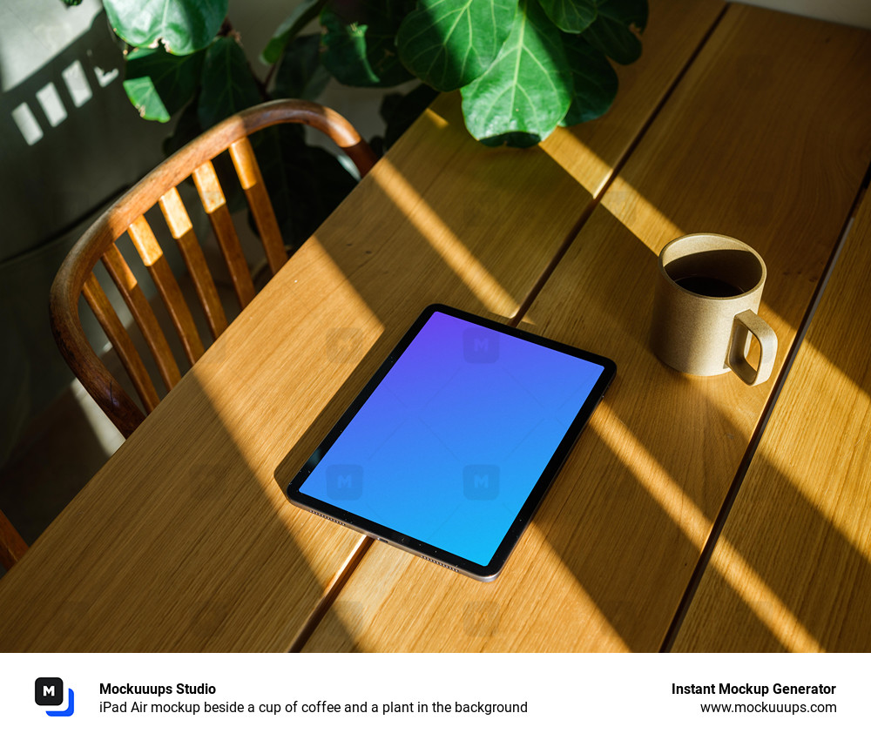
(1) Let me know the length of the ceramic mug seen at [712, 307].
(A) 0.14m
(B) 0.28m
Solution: A
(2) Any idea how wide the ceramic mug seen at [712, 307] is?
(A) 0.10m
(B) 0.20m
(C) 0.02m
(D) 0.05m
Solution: A
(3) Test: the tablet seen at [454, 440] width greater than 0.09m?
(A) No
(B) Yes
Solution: B
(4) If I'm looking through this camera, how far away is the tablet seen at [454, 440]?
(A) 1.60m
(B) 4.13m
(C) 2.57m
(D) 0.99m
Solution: D
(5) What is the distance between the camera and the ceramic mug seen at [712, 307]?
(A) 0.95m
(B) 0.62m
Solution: A
